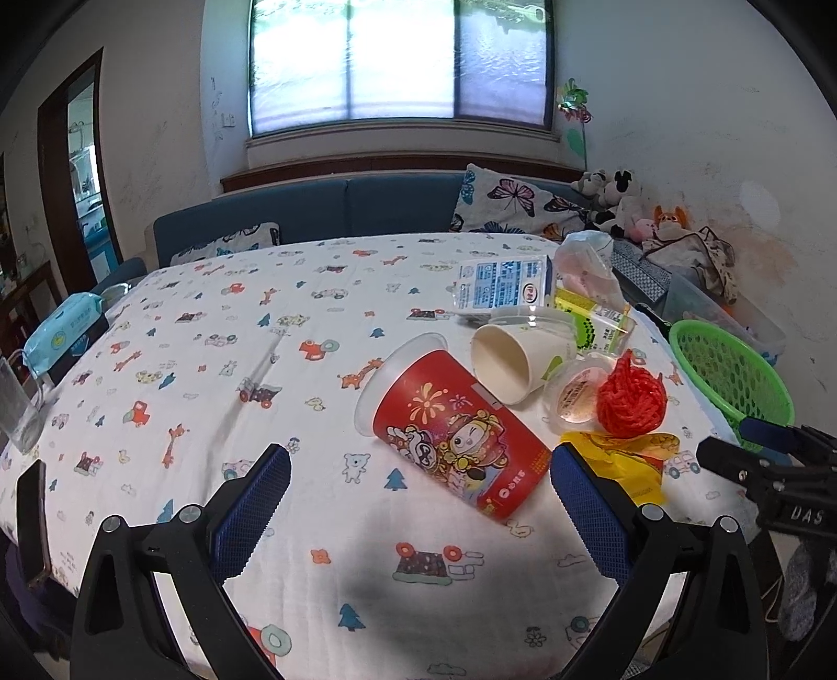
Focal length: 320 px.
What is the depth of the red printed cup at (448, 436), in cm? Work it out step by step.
Physical span: about 6.4 cm
Edge pixels: (424, 470), (485, 388)
Span in the image = sqrt((485 - 424)^2 + (470 - 388)^2) = 102 px
Depth = focal length * physical span / span in the image = 320 * 6.4 / 102 = 20.1 cm
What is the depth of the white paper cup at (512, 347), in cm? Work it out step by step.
Physical span: about 6.7 cm
Edge pixels: (491, 323), (544, 383)
Span in the image = sqrt((544 - 491)^2 + (383 - 323)^2) = 80 px
Depth = focal length * physical span / span in the image = 320 * 6.7 / 80 = 26.8 cm
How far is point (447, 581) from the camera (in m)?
0.161
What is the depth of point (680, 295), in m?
0.738
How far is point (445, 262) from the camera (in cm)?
52.7
